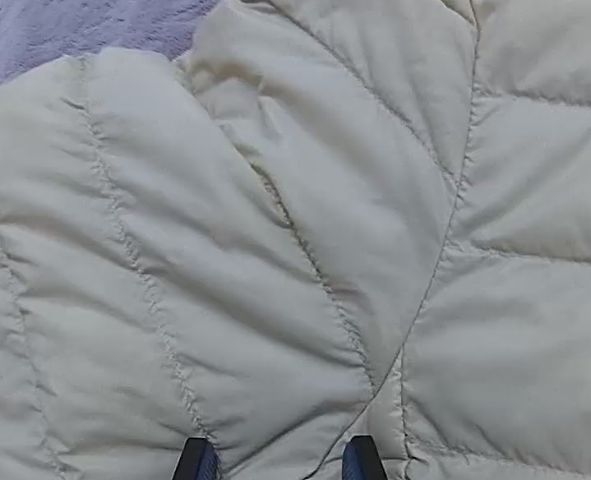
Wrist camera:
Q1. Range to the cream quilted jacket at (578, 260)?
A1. Roughly 109 millimeters.

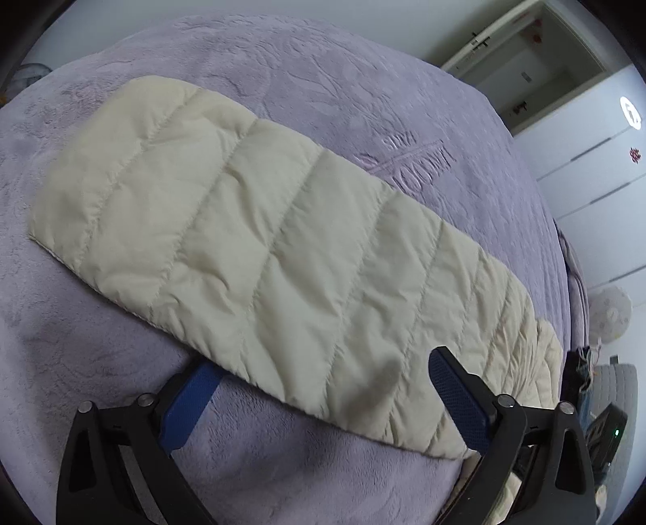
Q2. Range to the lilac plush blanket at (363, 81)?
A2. Roughly 202 millimeters.

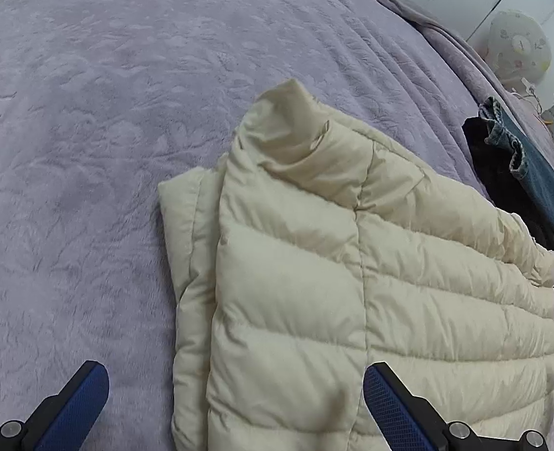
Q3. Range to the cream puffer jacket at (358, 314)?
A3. Roughly 150 millimeters.

